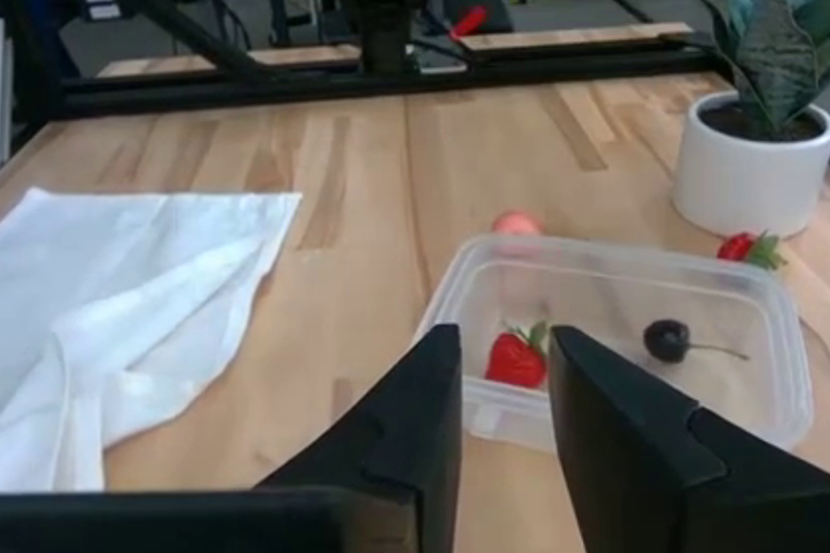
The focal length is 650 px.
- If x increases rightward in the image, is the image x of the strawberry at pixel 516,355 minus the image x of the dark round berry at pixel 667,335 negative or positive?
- Negative
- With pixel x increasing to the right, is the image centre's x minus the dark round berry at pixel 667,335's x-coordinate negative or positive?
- Negative
